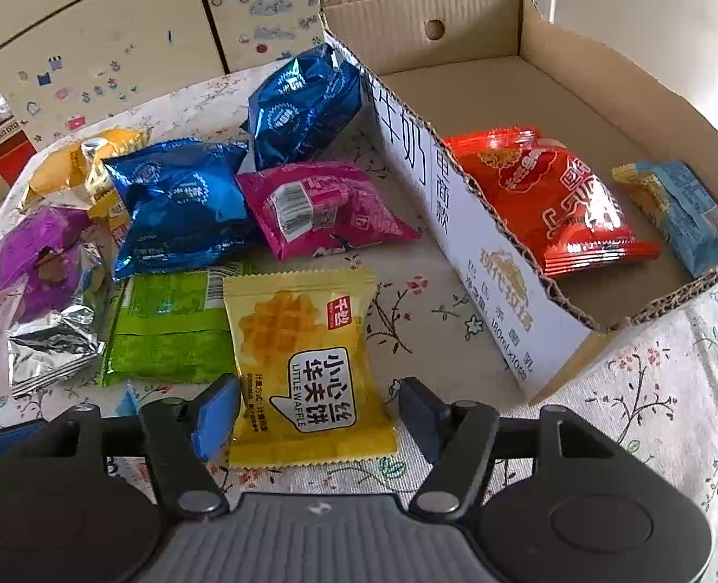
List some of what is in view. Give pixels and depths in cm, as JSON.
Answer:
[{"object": "cream cabinet", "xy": [126, 28], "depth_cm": 29.4}, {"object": "table", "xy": [431, 349], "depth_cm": 17.5}]

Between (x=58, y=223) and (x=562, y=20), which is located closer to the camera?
(x=58, y=223)

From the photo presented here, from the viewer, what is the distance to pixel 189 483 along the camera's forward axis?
5.8 cm

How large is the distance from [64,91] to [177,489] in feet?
1.543

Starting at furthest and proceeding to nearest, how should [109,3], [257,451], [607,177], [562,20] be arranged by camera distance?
[562,20]
[109,3]
[607,177]
[257,451]

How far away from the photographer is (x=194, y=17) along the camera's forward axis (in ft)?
1.023

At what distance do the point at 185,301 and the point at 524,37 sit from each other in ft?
1.179

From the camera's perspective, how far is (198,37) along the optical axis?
0.332 meters

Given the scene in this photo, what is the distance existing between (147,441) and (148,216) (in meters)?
0.139

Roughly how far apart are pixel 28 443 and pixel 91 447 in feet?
0.050

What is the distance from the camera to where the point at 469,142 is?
18.3cm

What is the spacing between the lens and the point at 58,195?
252 millimetres

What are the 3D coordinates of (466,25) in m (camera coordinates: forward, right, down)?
(0.283, 0.098, -0.226)

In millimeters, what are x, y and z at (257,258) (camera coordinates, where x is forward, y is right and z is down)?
(209, -54, -18)

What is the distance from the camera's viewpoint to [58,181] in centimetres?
23.9

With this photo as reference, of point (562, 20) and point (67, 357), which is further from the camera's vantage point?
point (562, 20)

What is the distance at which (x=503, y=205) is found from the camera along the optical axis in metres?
0.177

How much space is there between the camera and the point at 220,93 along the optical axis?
0.355 m
